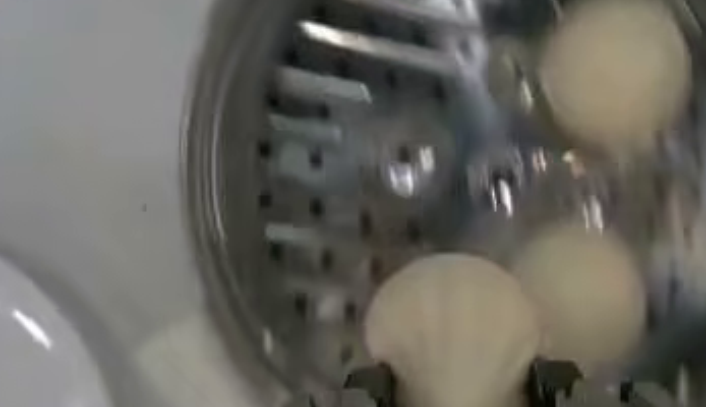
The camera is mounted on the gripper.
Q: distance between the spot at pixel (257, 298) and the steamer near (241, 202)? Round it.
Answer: Straight line: 5 cm.
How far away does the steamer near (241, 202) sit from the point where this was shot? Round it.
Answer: I'd say 32 cm.
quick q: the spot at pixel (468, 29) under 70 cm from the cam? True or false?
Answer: true
